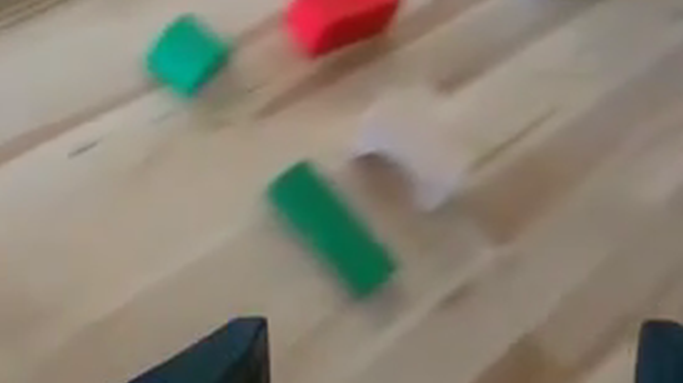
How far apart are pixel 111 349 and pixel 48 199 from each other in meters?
0.079

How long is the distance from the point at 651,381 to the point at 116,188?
33.9 centimetres

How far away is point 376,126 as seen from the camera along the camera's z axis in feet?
1.436

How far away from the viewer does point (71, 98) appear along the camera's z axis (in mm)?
418

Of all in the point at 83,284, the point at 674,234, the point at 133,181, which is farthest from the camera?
the point at 674,234

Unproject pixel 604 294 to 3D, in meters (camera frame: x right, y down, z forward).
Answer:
(0.156, 0.061, 0.471)

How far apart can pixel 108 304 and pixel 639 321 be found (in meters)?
0.300

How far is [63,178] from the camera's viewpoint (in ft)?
1.303

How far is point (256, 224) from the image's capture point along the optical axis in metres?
0.419

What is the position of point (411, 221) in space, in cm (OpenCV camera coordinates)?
(4.0, 1.7, 45.1)

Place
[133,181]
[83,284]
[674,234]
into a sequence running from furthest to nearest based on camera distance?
[674,234] → [133,181] → [83,284]

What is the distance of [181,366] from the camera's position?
0.291 ft

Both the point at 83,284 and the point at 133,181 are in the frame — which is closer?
the point at 83,284

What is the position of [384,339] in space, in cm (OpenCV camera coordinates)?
(2.2, 7.6, 41.2)

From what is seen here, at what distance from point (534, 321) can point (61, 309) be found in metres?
0.246

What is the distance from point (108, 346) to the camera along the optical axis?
1.205ft

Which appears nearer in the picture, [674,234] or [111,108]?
[111,108]

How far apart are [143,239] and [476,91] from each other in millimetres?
231

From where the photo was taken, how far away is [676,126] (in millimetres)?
561

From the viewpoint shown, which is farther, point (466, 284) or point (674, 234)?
point (674, 234)

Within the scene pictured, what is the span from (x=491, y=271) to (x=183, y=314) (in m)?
0.173

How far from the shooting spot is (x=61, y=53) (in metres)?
0.428

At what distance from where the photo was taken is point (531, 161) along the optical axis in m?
0.501
